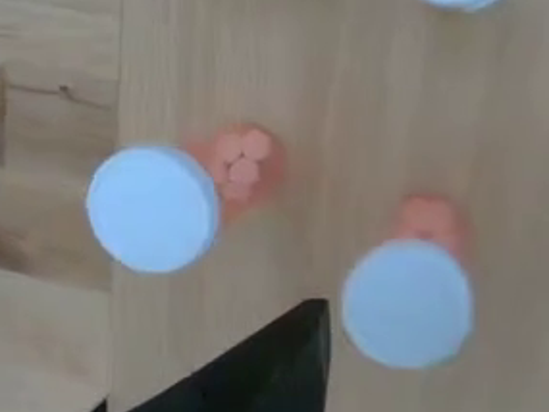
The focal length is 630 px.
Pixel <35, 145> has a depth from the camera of 27 centimeters.
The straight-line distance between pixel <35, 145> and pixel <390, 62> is 16 centimeters.
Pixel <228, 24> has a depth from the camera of 19 centimeters.
